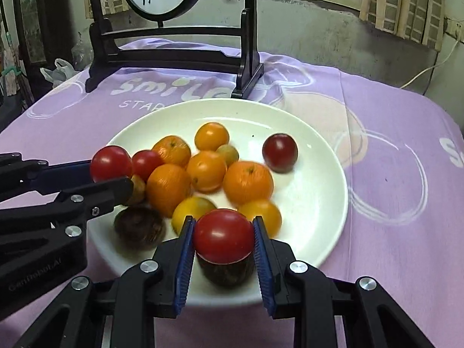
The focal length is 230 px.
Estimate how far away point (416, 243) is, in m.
0.168
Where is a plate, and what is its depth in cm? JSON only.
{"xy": [310, 195], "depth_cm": 22.0}
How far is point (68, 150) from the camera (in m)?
0.288
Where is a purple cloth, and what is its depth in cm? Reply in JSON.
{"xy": [420, 229], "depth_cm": 17.6}
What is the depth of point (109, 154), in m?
0.138
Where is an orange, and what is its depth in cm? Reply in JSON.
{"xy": [169, 183], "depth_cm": 18.9}
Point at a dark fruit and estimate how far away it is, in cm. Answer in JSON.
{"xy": [279, 151], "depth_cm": 23.1}
